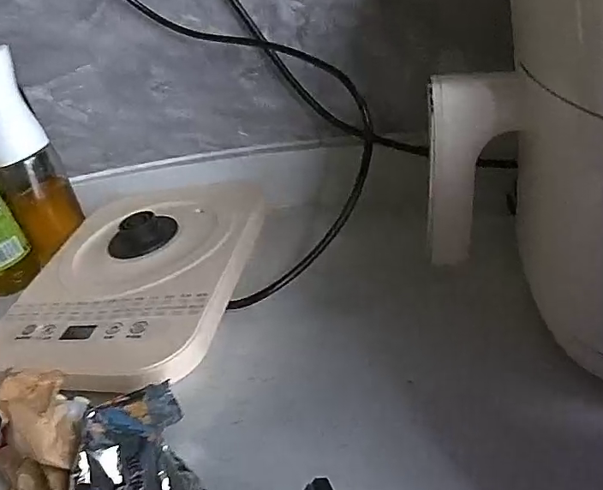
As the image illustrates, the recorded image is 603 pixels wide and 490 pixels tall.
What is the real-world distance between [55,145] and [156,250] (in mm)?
195

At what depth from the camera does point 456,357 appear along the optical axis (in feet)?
0.889

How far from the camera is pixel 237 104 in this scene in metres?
0.425

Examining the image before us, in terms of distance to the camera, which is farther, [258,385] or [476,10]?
[476,10]

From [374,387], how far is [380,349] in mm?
29

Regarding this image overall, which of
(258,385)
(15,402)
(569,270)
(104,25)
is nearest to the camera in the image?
(15,402)

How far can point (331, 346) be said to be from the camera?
0.295 metres

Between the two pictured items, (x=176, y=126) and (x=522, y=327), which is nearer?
(x=522, y=327)

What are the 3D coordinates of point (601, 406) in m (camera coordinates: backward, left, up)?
(-0.225, -0.154, -0.070)

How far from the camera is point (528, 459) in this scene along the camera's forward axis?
0.688 ft

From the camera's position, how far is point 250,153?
44.4 cm

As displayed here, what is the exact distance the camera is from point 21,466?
0.226 metres

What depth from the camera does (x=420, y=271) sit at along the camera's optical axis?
1.116 feet

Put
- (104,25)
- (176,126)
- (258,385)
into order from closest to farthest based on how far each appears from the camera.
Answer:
(258,385) → (104,25) → (176,126)

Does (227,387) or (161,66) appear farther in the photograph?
(161,66)

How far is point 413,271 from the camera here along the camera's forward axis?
34.2 cm

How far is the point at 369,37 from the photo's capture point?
37.8 cm

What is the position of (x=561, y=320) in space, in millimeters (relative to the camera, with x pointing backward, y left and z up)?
(-250, -137, -32)

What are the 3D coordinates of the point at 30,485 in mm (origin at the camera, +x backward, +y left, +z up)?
(-218, 134, -118)

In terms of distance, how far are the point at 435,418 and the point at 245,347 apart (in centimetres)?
12.1

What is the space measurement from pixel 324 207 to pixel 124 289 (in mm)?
178

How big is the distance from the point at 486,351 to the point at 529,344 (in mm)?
26

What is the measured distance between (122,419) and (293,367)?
0.344ft
